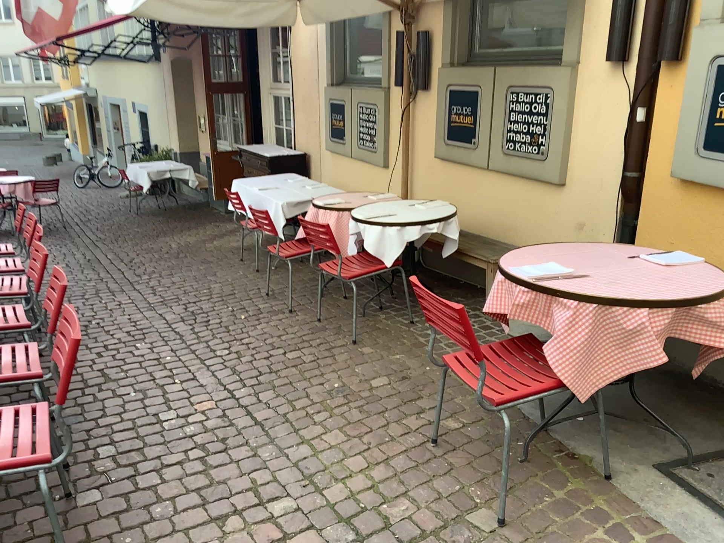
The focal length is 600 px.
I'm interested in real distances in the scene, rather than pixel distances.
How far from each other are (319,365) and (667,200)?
6.70 ft

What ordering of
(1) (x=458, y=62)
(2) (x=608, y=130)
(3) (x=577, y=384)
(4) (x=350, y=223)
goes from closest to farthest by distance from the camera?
(3) (x=577, y=384) → (2) (x=608, y=130) → (4) (x=350, y=223) → (1) (x=458, y=62)

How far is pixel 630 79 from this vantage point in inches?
124

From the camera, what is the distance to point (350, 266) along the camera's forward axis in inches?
153

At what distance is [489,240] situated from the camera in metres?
4.59

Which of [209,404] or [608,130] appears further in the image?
[608,130]

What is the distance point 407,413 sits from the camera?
2805 mm

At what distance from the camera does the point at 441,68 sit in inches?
191

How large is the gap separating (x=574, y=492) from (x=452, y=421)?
0.65m

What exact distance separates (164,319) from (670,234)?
10.9 ft

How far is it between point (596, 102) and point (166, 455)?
2.94 metres

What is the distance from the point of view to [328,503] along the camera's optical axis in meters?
2.19

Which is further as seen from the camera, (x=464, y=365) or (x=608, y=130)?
(x=608, y=130)

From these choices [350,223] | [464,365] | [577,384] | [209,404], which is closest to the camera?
[577,384]

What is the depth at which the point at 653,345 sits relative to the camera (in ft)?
6.39

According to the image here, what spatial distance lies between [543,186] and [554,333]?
211cm

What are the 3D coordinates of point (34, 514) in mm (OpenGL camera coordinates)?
(-1159, -875, -2168)

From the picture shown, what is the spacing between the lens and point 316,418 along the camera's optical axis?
282 centimetres

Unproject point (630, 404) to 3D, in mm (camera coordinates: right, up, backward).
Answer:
(1238, -597, -2713)

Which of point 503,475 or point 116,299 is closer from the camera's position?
point 503,475

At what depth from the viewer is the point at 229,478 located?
238 centimetres

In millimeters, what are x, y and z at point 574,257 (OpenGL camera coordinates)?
(884, 58, -2439)

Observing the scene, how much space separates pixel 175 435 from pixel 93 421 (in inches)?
17.9
